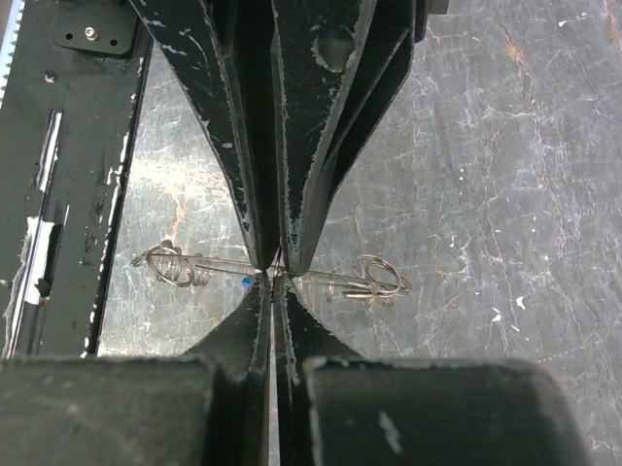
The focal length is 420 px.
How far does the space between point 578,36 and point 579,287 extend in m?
0.236

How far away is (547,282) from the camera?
14.90 inches

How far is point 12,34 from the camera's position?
355mm

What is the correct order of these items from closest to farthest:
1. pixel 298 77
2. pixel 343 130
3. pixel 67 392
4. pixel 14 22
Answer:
pixel 67 392 < pixel 298 77 < pixel 343 130 < pixel 14 22

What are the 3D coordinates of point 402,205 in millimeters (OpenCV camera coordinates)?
(79, -24, 374)

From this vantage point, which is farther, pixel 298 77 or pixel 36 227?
pixel 36 227

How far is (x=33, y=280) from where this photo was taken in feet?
1.086

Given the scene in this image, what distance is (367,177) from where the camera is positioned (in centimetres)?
37.4

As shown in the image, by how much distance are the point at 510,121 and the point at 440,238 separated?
128mm

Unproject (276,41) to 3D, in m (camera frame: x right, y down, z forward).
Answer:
(-0.007, -0.038, 0.083)

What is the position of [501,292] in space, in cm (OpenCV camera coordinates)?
(16.2, 5.1, 37.3)

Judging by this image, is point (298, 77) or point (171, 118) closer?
point (298, 77)

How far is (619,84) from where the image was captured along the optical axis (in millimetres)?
411

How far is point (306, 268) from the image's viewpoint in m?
0.139

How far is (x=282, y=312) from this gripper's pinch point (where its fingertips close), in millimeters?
44

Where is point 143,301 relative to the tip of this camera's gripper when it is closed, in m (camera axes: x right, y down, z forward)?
(-0.127, 0.040, 0.191)

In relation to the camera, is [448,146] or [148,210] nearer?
[148,210]

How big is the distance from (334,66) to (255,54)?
2.3 centimetres

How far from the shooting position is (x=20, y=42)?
13.96 inches

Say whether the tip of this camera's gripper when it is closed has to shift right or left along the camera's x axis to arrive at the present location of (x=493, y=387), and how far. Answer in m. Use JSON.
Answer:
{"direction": "right", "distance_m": 0.028}

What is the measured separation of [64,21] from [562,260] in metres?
0.488

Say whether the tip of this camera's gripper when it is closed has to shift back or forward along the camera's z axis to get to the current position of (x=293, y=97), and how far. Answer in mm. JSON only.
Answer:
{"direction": "back", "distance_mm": 58}

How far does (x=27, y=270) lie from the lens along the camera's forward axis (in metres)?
0.331

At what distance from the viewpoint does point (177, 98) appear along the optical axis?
14.41 inches

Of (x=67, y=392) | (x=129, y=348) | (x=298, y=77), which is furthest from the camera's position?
(x=129, y=348)

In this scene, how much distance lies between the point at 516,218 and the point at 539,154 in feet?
0.210

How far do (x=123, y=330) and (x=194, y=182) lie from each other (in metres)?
0.138
